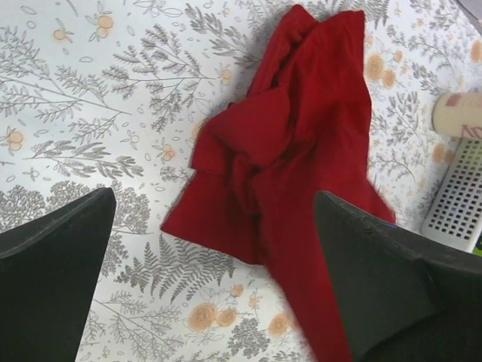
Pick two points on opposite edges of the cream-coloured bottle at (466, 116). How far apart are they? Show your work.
True span ≈ 7.4 cm
Edge pixels: (466, 93), (466, 137)
Span in the image = 137 - 93 = 44 px
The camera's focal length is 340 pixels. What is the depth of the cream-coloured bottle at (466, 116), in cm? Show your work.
Depth = focal length × true span / span in the image = 340 × 7.4 / 44 = 57.2 cm
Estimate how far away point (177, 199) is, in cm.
38.7
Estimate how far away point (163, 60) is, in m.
0.346
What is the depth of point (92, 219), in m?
0.126
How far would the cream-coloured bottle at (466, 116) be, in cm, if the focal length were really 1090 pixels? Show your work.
Depth = focal length × true span / span in the image = 1090 × 7.4 / 44 = 183.3 cm
